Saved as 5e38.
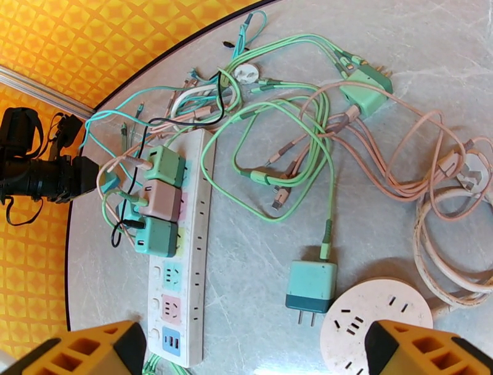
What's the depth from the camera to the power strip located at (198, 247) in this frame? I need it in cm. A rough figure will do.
~30 cm
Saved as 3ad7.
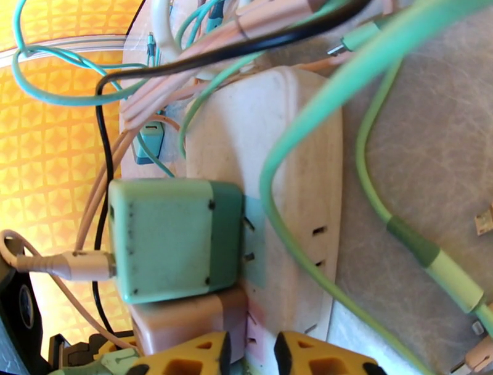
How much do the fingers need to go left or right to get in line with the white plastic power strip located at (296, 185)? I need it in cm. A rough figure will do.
right: 1 cm
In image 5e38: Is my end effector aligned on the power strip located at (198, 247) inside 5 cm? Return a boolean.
false
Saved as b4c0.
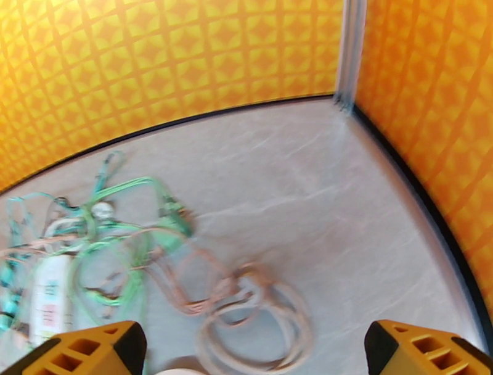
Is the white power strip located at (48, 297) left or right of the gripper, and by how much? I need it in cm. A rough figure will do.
left: 31 cm
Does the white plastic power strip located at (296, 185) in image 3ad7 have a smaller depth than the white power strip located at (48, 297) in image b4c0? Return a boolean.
true
